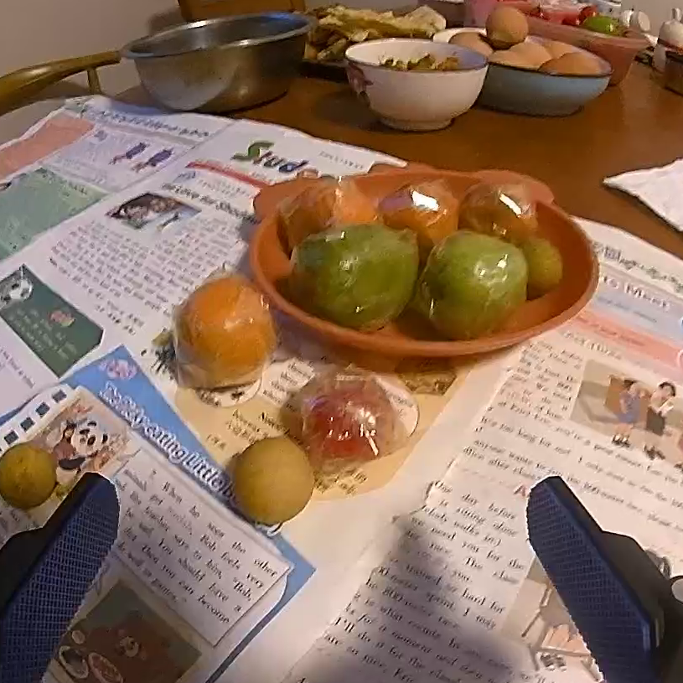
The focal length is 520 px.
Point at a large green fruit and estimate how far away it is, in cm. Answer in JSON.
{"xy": [353, 276], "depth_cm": 18.7}
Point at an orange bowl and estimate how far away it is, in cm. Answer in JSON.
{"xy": [576, 254], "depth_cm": 21.9}
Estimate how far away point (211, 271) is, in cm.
25.3
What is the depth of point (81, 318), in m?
0.236
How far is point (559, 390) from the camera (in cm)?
19.2
